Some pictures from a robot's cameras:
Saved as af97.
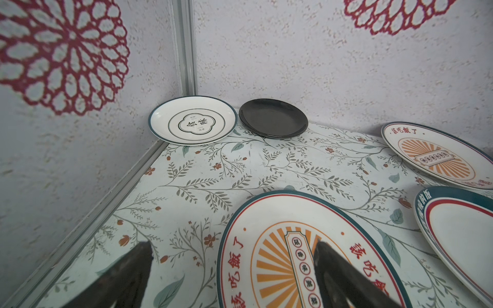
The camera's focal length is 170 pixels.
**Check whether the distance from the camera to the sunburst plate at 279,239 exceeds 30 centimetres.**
no

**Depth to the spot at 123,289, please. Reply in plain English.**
From the viewpoint of this photo, the spot at 123,289 is 7.1 centimetres away.

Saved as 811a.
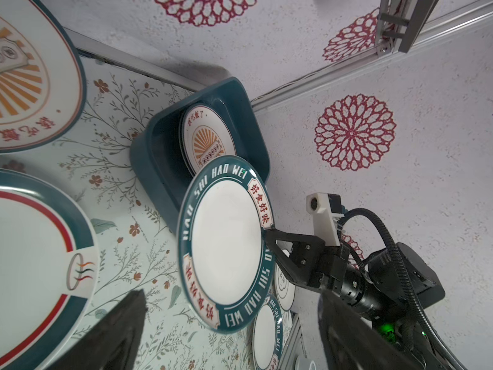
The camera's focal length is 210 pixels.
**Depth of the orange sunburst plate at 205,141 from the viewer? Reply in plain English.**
The orange sunburst plate at 205,141 appears at a camera distance of 43.1 centimetres.

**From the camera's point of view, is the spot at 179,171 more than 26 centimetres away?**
yes

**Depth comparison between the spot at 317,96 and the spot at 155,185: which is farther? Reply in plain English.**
Between the spot at 317,96 and the spot at 155,185, the more distant from the lens is the spot at 317,96.

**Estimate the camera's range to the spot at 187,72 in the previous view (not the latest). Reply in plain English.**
The photo places the spot at 187,72 in the previous view (not the latest) at a depth of 44.1 centimetres.

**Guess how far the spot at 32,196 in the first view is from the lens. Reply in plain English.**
The distance between the lens and the spot at 32,196 in the first view is 19.5 centimetres.

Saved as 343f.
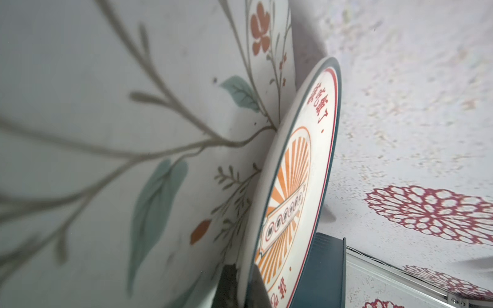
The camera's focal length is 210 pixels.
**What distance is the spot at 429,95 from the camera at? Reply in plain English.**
In this image, the depth of the spot at 429,95 is roughly 15.7 centimetres.

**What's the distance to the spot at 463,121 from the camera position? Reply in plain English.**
The camera is separated from the spot at 463,121 by 16.4 centimetres.

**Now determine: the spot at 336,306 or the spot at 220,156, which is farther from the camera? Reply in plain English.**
Comparing how far the spot at 336,306 and the spot at 220,156 are from the camera, the farther is the spot at 336,306.

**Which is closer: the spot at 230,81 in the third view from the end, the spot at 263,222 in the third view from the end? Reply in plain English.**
Comparing how far the spot at 230,81 in the third view from the end and the spot at 263,222 in the third view from the end are from the camera, the nearer is the spot at 263,222 in the third view from the end.

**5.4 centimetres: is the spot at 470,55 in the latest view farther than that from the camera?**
yes

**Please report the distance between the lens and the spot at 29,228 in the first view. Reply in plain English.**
Judging by eye, the spot at 29,228 in the first view is 19.8 centimetres from the camera.

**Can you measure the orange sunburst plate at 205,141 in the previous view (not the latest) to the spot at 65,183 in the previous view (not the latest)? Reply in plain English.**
The orange sunburst plate at 205,141 in the previous view (not the latest) and the spot at 65,183 in the previous view (not the latest) are 25.3 centimetres apart.

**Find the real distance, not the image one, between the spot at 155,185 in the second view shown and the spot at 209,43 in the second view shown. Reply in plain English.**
The distance separating the spot at 155,185 in the second view shown and the spot at 209,43 in the second view shown is roughly 28.8 centimetres.

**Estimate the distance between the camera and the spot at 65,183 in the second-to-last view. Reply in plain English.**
Measured from the camera, the spot at 65,183 in the second-to-last view is 22.6 centimetres away.

